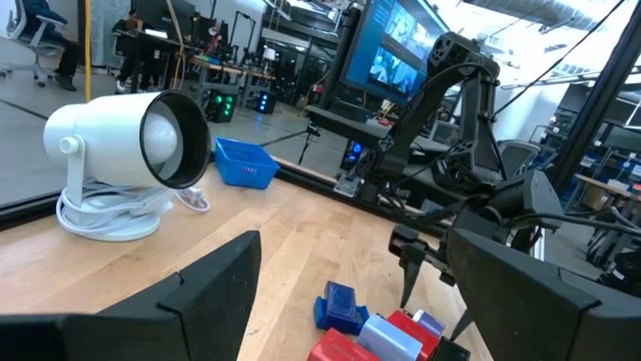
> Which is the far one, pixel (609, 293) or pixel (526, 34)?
pixel (526, 34)
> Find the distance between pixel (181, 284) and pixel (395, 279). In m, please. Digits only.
0.47
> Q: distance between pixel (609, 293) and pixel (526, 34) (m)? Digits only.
4.98
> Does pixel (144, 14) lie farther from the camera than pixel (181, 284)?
Yes.
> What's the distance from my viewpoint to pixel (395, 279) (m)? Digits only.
0.50
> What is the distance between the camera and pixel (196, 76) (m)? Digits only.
3.94
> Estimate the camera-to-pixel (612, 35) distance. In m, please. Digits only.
3.48
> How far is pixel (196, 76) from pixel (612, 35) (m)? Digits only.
4.70
